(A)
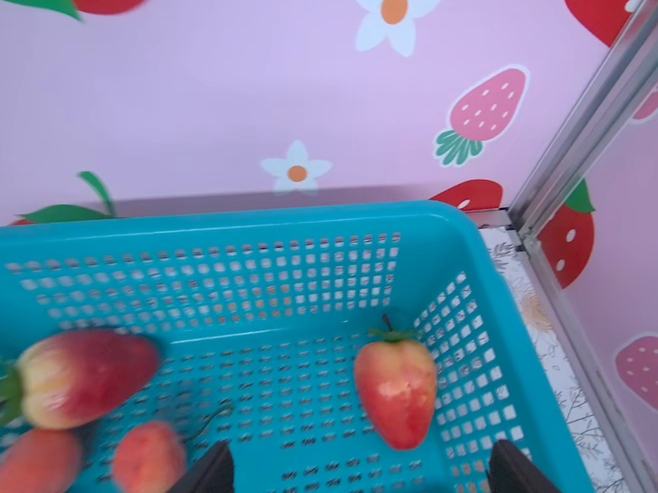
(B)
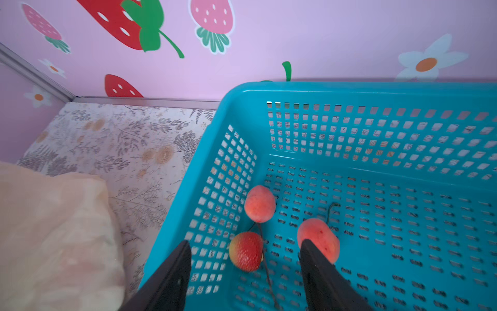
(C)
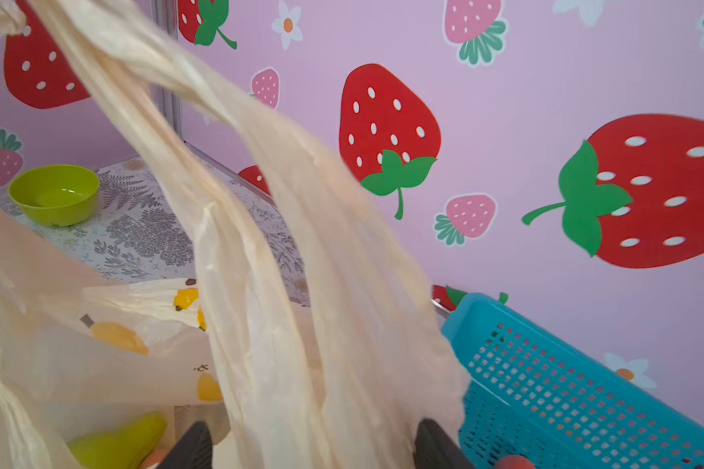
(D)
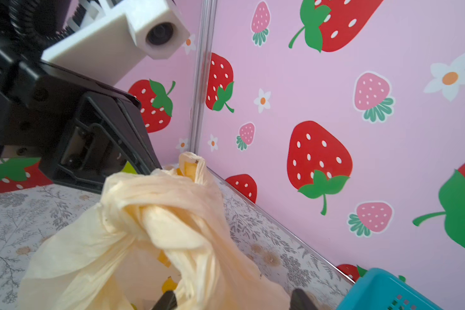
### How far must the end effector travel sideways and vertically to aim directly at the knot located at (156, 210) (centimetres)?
left by 3.1cm; up by 3.8cm

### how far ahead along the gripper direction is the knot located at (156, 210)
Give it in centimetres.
~1.2cm

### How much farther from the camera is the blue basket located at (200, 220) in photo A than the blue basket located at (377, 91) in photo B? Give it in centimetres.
5.8cm

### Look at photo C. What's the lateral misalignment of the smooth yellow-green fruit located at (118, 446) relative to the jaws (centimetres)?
left by 16.3cm

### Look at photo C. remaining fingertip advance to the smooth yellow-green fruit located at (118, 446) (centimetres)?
~12.5cm

